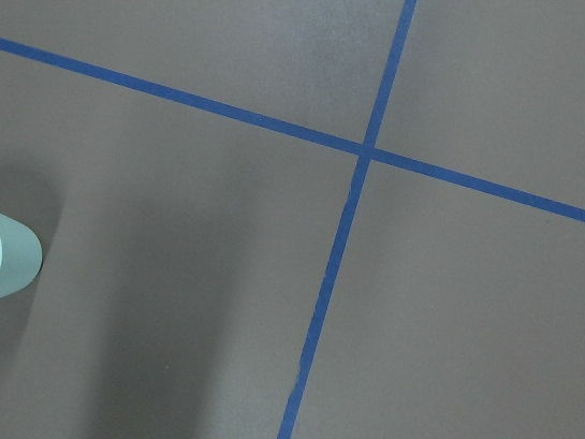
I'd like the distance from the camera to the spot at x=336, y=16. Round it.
43 centimeters
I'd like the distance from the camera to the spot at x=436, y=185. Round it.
42 centimeters
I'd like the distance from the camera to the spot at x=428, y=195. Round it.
42 centimeters
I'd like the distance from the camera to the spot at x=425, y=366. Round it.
40 centimeters
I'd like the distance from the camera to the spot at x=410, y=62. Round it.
43 centimeters
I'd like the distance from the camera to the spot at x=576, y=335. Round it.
41 centimeters
